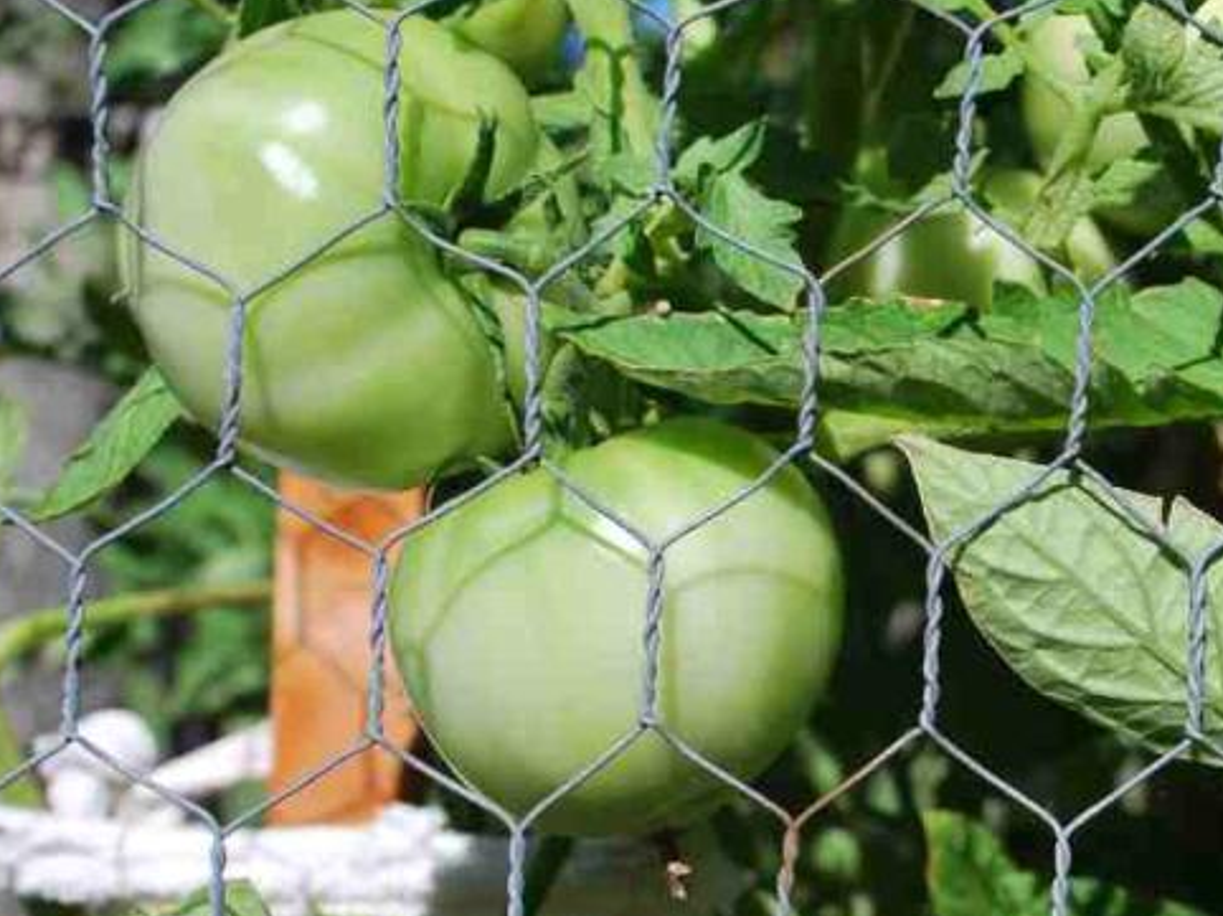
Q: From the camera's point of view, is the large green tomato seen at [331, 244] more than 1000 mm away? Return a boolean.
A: False
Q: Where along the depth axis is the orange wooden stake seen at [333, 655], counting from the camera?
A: About 940 mm
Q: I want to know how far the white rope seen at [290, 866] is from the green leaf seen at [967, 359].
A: About 235 mm
